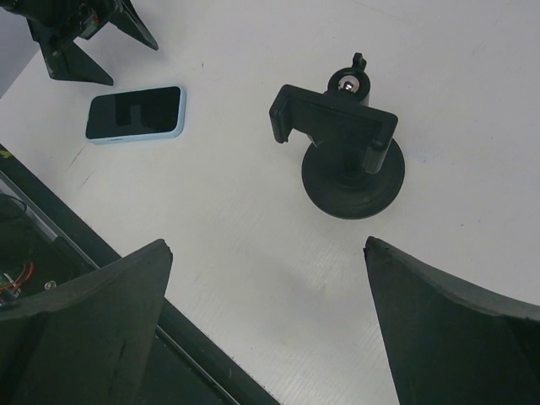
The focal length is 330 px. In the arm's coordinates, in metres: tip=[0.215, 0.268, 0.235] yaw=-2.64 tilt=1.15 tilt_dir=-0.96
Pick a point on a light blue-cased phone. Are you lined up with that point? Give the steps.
Light blue-cased phone: at (105, 138)
Where the gripper would land, going straight down: (318, 273)
Gap right in the picture ~ -0.288 m
Gap up in the picture ~ 0.188 m
Picture right, in the arm's axes = (cos(yaw), sin(yaw)) = (cos(-2.64), sin(-2.64)) = (-0.877, -0.481)
Picture up, in the arm's axes = (-sin(yaw), cos(yaw)) = (0.481, -0.877)
Move = gap right * picture right + gap up * picture up = -0.288 * (-0.877, -0.481) + 0.188 * (0.481, -0.877) = (0.343, -0.026) m
New position = tip + move = (0.215, 0.268) + (0.343, -0.026) = (0.558, 0.242) m
Length of the move = sqrt(0.343**2 + (-0.026)**2) = 0.344 m
Lined up (within 0.02 m)? 0.344 >= 0.02, so no
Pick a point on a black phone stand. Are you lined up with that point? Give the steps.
Black phone stand: at (353, 166)
Where the gripper would land, going straight down: (318, 273)
Gap right in the picture ~ 0.043 m
Gap up in the picture ~ 0.108 m
Picture right, in the arm's axes = (cos(yaw), sin(yaw)) = (cos(-2.64), sin(-2.64)) = (-0.877, -0.481)
Picture up, in the arm's axes = (-sin(yaw), cos(yaw)) = (0.481, -0.877)
Move = gap right * picture right + gap up * picture up = 0.043 * (-0.877, -0.481) + 0.108 * (0.481, -0.877) = (0.014, -0.115) m
New position = tip + move = (0.215, 0.268) + (0.014, -0.115) = (0.229, 0.153) m
Length of the move = sqrt(0.014**2 + (-0.115)**2) = 0.116 m
Lined up (within 0.02 m)? 0.116 >= 0.02, so no
